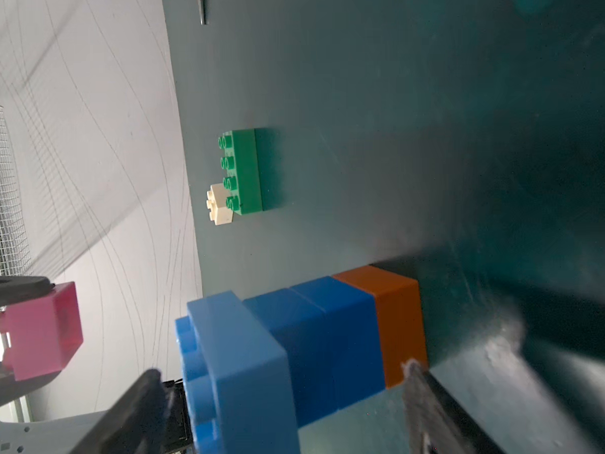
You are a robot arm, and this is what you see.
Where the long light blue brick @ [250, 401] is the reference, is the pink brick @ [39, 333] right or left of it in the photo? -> left
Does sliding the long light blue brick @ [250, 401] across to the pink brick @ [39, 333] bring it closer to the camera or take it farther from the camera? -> farther
